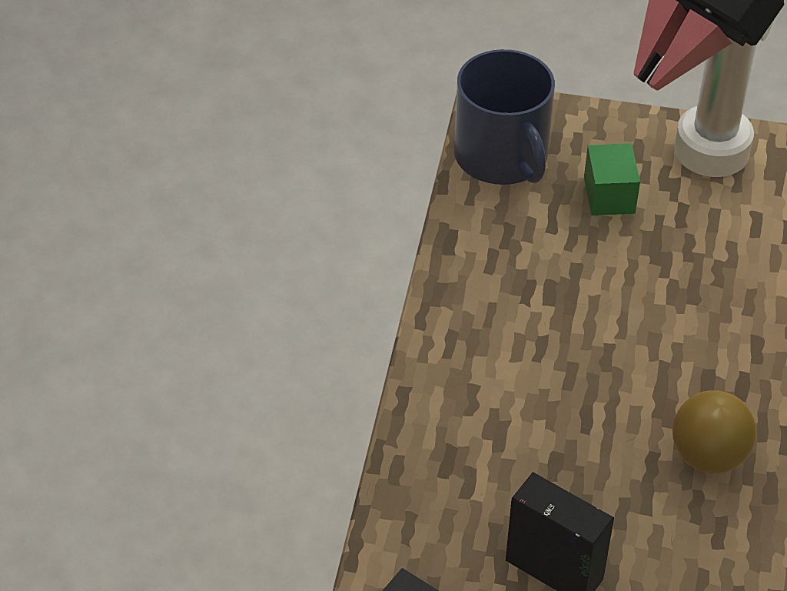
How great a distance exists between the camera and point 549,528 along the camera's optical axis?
1.346 meters

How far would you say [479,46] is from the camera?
2.949 m

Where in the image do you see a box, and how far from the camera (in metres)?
[558, 536], 1.346 metres

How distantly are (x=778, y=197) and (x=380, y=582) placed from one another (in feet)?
1.831

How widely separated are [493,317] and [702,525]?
10.59 inches

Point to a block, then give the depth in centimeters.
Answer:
(612,179), 163.6 centimeters

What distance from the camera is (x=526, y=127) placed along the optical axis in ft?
5.346

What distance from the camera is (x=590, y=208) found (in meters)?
1.665

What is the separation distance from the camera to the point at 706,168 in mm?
1686

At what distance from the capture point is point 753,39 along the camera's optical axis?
4.175 ft

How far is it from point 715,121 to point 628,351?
250 mm

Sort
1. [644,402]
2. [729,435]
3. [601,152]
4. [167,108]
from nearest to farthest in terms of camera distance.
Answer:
[729,435]
[644,402]
[601,152]
[167,108]

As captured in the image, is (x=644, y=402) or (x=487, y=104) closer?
(x=644, y=402)

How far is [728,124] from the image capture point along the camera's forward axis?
1.663 metres

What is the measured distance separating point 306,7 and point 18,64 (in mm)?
482

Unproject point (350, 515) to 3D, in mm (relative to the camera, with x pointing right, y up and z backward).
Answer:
(-56, -284, -2341)

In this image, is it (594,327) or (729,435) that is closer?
(729,435)

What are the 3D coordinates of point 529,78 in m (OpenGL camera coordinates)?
(0.127, 0.203, -1.694)

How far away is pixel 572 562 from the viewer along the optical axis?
4.453ft
